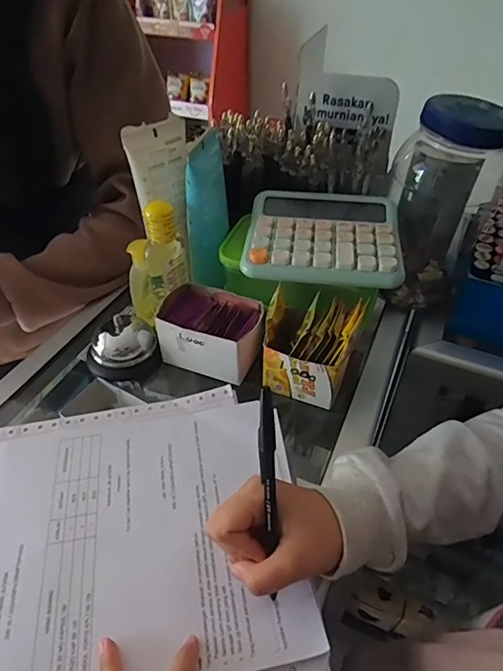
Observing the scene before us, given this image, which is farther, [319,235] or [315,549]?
[319,235]

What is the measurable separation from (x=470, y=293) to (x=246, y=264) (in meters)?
0.25

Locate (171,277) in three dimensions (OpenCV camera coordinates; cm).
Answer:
(-8.4, -6.1, 47.9)

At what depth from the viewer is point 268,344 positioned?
1.391ft

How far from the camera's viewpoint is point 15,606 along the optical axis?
0.32 metres

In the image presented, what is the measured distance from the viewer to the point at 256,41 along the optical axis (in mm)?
1857

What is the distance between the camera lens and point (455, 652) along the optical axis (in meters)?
0.27

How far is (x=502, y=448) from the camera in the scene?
36.9 cm

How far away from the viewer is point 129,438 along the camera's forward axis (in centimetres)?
41.4

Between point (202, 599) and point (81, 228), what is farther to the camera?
point (81, 228)

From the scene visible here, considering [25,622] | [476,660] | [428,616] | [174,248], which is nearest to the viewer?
[476,660]

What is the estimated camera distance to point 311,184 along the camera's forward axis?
0.49 metres

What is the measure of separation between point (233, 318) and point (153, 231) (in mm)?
116

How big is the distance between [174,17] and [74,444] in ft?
6.14

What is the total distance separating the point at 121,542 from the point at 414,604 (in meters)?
0.93

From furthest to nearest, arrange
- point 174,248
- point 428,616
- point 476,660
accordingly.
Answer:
point 428,616, point 174,248, point 476,660

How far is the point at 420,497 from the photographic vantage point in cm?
33.6

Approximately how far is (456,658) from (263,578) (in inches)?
4.66

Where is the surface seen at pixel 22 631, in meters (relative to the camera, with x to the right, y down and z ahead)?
(-0.153, 0.198, 0.305)

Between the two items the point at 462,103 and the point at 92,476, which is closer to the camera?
the point at 92,476

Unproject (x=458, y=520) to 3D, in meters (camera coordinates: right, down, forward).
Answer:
(0.161, 0.144, 0.354)

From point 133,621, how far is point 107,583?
3.3 centimetres

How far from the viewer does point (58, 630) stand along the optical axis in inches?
12.04
